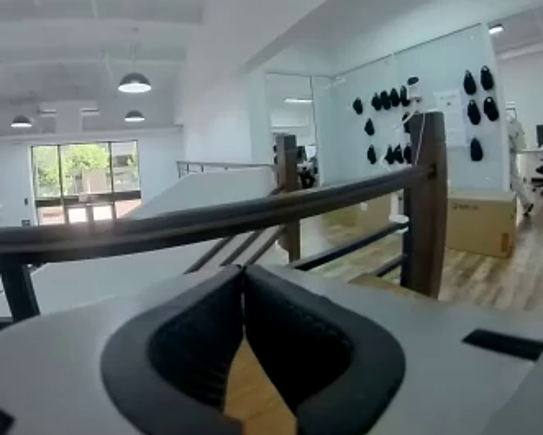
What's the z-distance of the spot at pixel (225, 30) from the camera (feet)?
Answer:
8.4 ft
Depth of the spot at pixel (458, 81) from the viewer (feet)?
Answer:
7.3 ft
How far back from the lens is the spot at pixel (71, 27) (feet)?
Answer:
8.1 ft
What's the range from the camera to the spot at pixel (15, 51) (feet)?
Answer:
7.9 ft
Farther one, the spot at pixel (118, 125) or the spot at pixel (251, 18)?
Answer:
The spot at pixel (118, 125)
